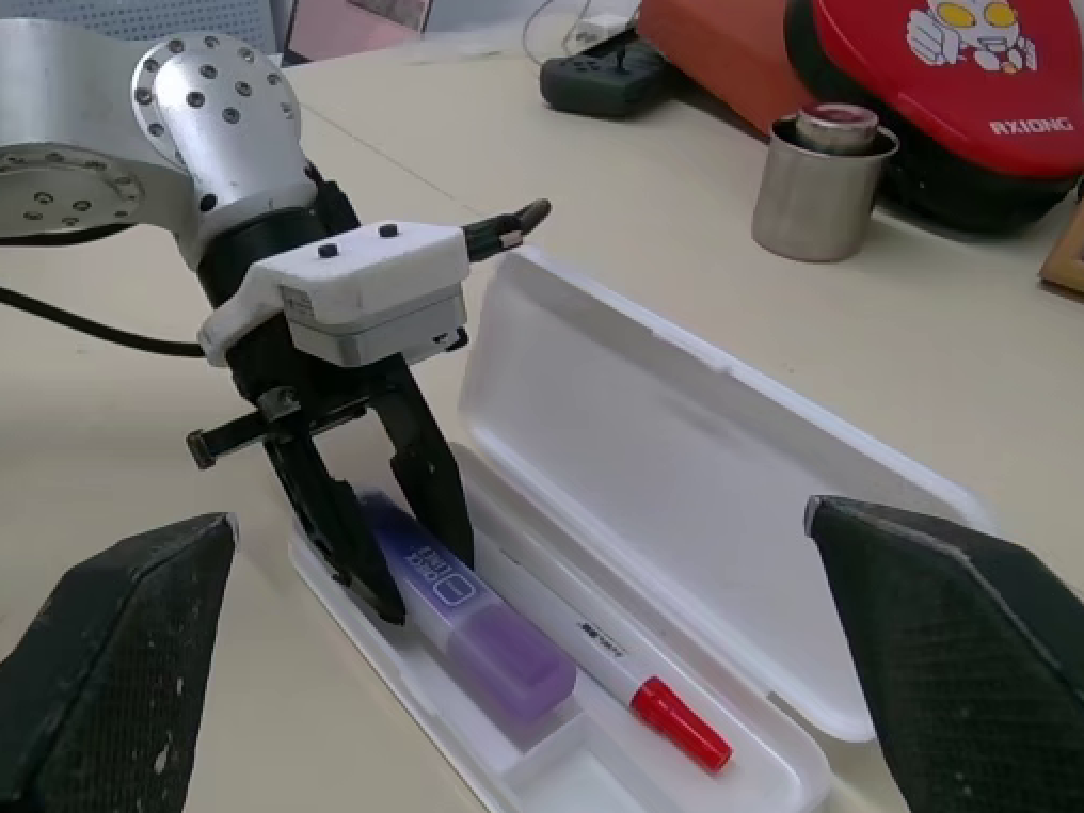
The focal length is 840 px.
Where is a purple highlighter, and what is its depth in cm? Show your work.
Position in the image: (500, 651)
Edges: (427, 639), (479, 580)
Span in pixels = √((479 − 427)² + (639 − 580)²) = 79 px
Real span ≈ 2.7 cm
Distance from the camera = focal length × real span ÷ span in pixels = 840 × 2.7 ÷ 79 = 28.7 cm
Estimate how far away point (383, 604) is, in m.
0.291
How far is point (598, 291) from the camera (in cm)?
29.4
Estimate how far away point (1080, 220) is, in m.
0.495
